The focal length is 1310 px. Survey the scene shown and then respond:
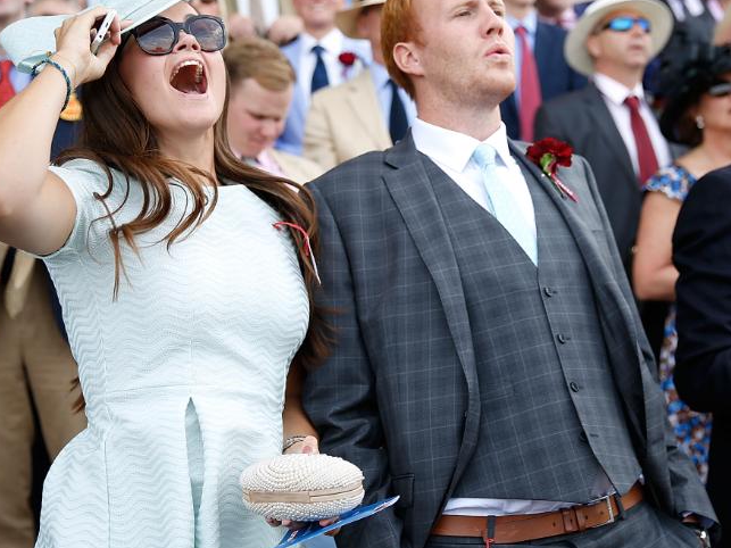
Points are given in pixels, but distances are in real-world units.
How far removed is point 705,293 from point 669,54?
2.33m

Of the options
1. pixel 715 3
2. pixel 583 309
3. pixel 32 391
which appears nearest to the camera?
pixel 583 309

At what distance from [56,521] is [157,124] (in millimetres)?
950

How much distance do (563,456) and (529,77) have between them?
488 cm

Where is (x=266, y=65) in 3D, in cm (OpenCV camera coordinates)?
(-42, -89, 563)

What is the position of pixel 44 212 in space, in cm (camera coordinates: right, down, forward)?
(-66, -13, 279)

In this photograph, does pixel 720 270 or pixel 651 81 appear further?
pixel 651 81

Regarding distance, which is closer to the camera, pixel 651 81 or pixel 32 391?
pixel 32 391

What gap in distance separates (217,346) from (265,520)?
405mm

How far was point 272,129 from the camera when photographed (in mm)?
5648

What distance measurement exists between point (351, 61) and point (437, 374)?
181 inches

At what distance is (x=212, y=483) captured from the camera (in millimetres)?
2932

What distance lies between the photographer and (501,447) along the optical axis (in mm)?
3184

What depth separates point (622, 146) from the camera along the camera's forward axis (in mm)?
6451

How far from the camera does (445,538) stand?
3.19m

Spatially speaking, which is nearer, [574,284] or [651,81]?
[574,284]

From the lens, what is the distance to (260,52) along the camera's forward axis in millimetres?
5663

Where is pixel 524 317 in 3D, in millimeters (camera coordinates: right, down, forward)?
(395, 109, 3247)

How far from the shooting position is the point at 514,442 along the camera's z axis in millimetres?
3178

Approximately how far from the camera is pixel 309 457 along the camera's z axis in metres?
2.75

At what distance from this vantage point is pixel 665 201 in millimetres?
5573

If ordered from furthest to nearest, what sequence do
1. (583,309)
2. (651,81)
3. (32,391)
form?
(651,81), (32,391), (583,309)

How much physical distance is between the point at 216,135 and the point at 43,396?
2410 millimetres
